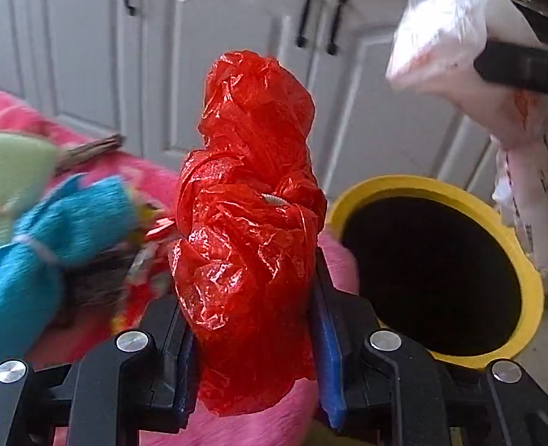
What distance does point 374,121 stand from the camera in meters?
0.786

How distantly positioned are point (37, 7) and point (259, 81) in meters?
1.067

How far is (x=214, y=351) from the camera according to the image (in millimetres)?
89

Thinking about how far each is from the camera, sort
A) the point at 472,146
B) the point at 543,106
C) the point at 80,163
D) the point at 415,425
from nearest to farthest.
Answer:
the point at 415,425 < the point at 543,106 < the point at 80,163 < the point at 472,146

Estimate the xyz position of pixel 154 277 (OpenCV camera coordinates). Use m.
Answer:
(-0.074, 0.035, 0.242)

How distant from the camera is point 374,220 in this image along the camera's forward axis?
50.3 centimetres

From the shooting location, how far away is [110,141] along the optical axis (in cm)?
36.6

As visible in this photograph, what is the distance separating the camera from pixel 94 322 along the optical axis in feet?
0.810

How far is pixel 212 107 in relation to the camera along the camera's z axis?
13.2 centimetres

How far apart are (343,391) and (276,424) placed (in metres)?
0.170

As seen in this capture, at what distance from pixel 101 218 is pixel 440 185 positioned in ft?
1.390

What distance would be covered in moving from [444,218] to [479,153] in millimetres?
336

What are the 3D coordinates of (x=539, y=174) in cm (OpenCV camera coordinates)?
(13.9, -2.0, 17.6)

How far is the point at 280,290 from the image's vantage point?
0.098 metres

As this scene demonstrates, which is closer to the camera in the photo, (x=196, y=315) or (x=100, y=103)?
(x=196, y=315)

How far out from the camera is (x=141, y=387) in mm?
73

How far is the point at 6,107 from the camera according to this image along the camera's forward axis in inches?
14.97

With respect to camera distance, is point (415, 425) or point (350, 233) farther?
point (350, 233)

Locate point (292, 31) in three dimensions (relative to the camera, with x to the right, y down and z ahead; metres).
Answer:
(0.038, -0.364, 0.710)

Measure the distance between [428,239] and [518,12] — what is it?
43.2 centimetres

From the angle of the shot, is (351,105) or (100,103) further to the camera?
(100,103)

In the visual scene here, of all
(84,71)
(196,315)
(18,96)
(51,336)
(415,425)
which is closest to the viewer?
(415,425)

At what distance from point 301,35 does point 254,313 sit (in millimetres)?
716
